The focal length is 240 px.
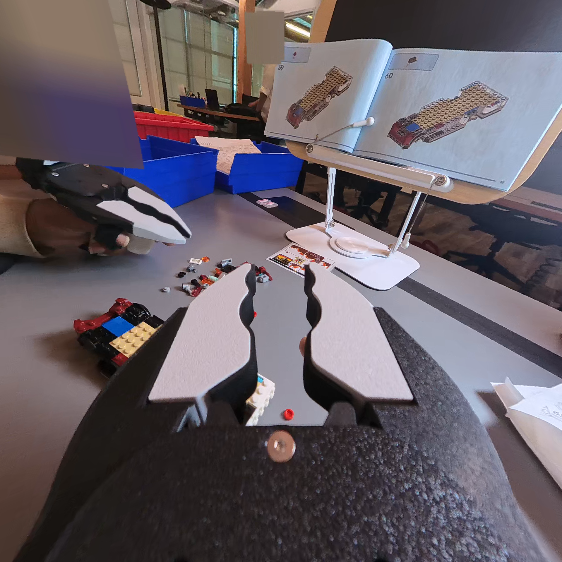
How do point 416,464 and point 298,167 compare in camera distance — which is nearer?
point 416,464

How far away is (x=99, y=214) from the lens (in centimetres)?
24.4

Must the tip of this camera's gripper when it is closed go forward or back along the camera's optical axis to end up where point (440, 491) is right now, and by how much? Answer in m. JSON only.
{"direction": "back", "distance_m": 0.101}

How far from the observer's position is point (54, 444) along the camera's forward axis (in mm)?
157

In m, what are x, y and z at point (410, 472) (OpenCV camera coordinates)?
(0.025, 0.037, 0.046)

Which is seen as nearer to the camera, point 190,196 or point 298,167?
point 190,196

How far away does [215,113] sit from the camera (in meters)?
2.803

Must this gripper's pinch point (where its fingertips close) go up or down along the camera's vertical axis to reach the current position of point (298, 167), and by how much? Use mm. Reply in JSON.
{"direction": "up", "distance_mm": 356}

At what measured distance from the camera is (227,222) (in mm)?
488

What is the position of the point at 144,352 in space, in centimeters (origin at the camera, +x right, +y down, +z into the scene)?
(-4.3, 2.3, 7.5)

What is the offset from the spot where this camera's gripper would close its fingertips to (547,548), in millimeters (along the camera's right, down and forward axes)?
(168, 177, 4)

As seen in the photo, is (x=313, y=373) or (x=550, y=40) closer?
(x=313, y=373)

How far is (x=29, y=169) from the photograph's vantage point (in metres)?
0.243

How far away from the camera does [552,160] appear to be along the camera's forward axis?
1.650 metres

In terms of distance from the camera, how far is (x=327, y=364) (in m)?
0.071

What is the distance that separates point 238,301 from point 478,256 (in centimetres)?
249.5

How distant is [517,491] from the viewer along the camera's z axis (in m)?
0.171

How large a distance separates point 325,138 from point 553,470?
41.6 centimetres

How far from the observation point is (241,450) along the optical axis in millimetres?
49

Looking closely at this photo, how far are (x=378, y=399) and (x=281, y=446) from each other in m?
0.028

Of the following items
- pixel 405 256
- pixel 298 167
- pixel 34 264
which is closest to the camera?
pixel 34 264

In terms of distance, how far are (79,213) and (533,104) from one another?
0.480 meters

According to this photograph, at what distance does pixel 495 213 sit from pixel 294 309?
6.029 ft

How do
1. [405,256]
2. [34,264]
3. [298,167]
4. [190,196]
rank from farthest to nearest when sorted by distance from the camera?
[298,167], [190,196], [405,256], [34,264]

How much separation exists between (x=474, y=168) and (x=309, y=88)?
25.7 centimetres

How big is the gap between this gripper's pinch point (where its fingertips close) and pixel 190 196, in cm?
48.7

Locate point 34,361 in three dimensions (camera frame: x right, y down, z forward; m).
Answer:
(-0.209, 0.068, 0.200)
